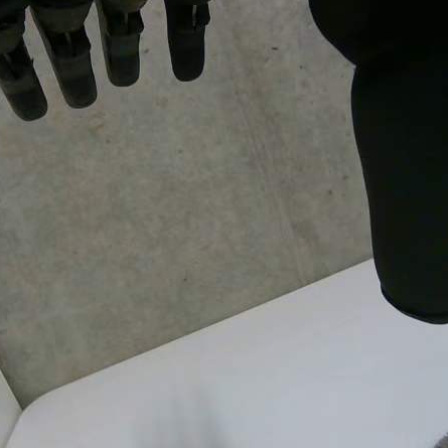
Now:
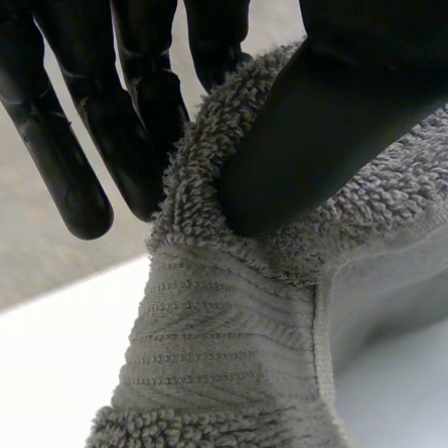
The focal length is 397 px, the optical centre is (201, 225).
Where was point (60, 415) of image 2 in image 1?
out of view
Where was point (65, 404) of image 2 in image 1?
out of view
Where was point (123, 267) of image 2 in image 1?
[210, 329]
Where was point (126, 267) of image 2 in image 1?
[213, 329]
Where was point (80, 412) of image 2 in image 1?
out of view
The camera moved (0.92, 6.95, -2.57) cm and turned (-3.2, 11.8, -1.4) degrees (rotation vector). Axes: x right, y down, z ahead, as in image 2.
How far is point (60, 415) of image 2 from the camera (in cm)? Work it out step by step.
In image 1: out of view, so can't triangulate
Depth ≈ 42.8 cm
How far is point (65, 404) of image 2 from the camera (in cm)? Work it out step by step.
In image 1: out of view, so can't triangulate
Depth ≈ 44.2 cm
